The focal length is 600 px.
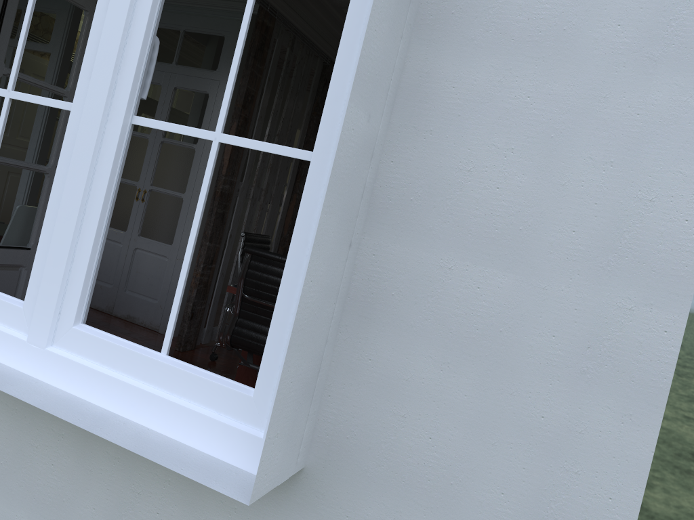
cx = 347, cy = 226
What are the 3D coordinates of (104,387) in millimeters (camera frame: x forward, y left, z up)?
(1491, 604, -401)

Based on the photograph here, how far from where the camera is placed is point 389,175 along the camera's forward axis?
4.65 ft

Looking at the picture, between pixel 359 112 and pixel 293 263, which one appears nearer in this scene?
pixel 359 112

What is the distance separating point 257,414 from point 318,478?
0.23m

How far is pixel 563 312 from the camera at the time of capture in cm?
126

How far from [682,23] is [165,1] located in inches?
194

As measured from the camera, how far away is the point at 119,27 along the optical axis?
61.8 inches

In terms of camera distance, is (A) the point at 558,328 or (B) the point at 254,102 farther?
(B) the point at 254,102

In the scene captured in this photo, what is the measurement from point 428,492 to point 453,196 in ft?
2.17

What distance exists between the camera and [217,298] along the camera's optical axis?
16.5 feet

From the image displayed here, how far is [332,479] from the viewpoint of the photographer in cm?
140

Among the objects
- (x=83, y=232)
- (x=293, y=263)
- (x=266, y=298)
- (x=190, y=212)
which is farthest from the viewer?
(x=190, y=212)

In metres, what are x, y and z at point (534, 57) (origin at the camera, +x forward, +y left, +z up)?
(1.32, -0.41, 0.37)

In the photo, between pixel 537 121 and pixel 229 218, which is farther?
pixel 229 218

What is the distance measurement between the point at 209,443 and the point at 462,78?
102 centimetres

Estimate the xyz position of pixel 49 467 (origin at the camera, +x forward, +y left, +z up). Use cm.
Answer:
(170, 85, -68)

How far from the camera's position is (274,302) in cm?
331

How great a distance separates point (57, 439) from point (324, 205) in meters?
1.13

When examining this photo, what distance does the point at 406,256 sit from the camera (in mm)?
1386

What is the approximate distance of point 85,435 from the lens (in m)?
1.67

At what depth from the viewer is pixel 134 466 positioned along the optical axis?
1.60 meters

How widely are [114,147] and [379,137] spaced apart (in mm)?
702

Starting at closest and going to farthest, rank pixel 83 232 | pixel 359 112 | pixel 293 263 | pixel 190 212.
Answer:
1. pixel 359 112
2. pixel 293 263
3. pixel 83 232
4. pixel 190 212
